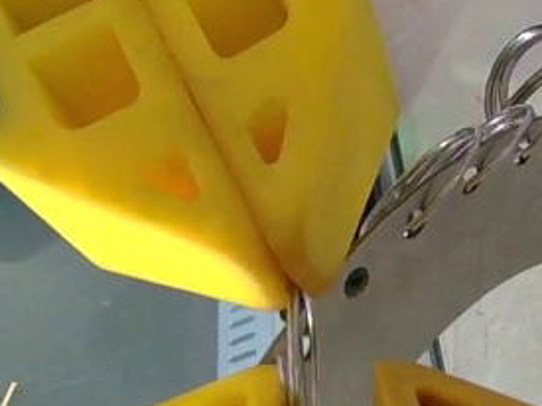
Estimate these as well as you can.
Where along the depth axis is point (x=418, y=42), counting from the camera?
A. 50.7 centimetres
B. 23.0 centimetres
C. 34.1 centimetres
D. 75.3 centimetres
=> A.
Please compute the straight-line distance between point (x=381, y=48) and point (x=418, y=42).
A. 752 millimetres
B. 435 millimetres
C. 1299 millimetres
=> B.
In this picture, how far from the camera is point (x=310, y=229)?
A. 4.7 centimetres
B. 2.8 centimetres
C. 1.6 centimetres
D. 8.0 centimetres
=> D.
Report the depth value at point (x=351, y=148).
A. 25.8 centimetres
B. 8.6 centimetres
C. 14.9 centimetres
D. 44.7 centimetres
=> B.
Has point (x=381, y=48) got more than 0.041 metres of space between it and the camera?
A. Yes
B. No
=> A.
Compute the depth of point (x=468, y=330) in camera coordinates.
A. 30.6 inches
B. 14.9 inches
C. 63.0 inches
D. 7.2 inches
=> B.
